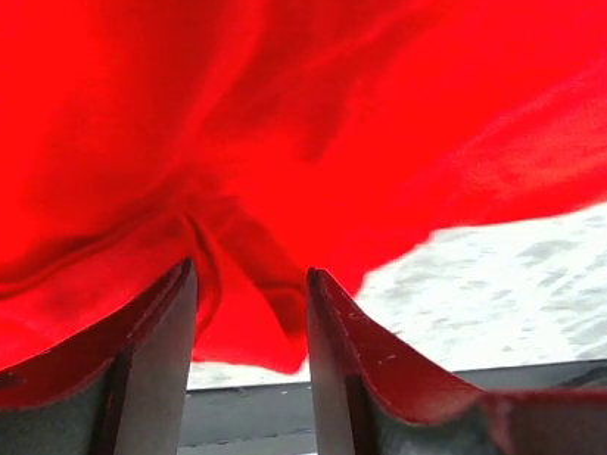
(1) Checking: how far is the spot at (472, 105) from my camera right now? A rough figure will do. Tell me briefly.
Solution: The camera is 17 cm from the spot at (472, 105).
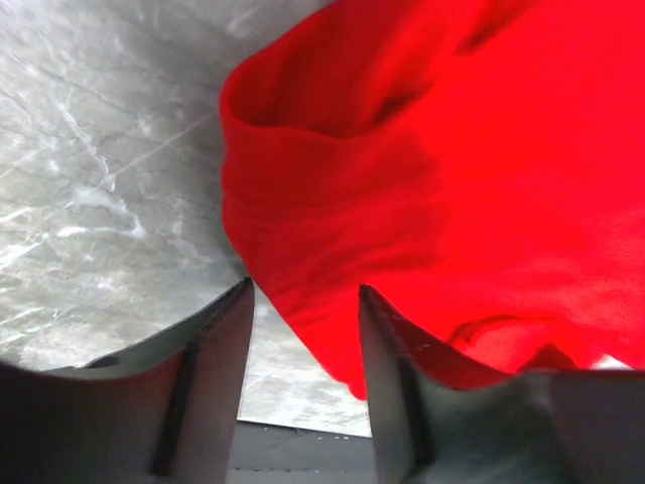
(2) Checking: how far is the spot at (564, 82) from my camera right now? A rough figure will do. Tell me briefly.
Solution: The camera is 11 cm from the spot at (564, 82).
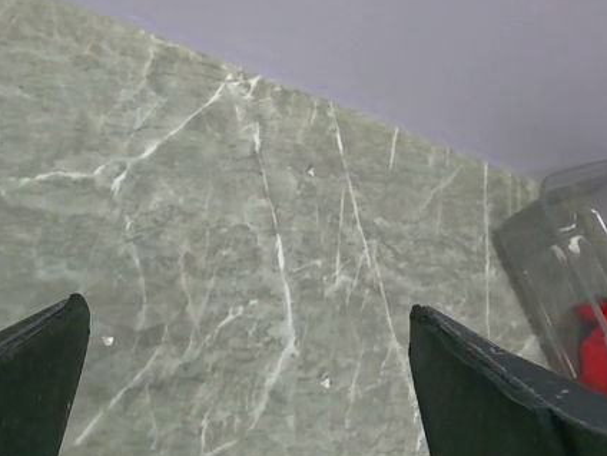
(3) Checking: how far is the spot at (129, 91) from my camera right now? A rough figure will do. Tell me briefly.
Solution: The camera is 45 cm from the spot at (129, 91).
